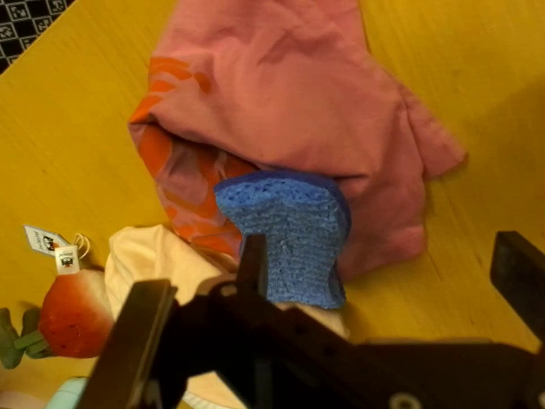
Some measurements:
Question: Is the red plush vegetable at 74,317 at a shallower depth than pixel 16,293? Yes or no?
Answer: yes

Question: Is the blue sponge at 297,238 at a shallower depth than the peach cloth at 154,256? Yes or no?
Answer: yes

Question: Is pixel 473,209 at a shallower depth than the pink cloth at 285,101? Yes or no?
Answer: no

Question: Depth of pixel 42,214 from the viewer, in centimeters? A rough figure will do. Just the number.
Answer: 41

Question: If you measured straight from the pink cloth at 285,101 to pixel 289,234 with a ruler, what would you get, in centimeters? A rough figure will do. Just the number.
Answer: 7

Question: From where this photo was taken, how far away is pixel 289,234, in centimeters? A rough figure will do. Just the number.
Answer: 23

